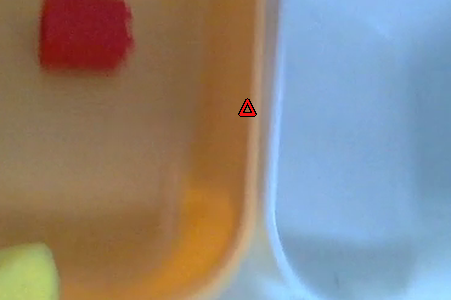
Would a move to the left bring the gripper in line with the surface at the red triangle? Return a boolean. True
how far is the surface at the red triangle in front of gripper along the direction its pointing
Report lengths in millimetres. Approx. 144 millimeters
